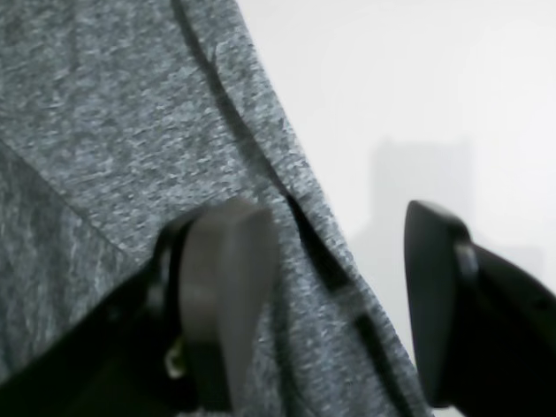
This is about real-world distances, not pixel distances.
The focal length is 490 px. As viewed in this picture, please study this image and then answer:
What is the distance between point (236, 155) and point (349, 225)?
0.191ft

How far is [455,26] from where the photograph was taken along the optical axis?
0.22m

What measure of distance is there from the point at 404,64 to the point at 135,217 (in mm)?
136

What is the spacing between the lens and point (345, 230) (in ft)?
0.66

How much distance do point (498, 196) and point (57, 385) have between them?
18.7 centimetres

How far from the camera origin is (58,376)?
67mm

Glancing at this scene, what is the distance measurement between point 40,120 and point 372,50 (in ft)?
0.49

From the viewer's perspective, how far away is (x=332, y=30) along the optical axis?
227 mm

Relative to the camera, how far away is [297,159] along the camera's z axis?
21.0cm

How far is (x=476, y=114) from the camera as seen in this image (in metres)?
0.21

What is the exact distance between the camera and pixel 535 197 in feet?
0.66

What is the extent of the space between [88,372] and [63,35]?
20.5 centimetres

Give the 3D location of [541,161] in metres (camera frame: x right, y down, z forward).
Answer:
(0.115, -0.021, 0.205)

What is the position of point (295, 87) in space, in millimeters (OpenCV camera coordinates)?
(9, -53, 219)

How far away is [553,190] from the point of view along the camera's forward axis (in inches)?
7.91

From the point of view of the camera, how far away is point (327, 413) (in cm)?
18.9

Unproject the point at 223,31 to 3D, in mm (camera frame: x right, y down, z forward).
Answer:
(-23, -78, 225)

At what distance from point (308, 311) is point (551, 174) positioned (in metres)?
0.12
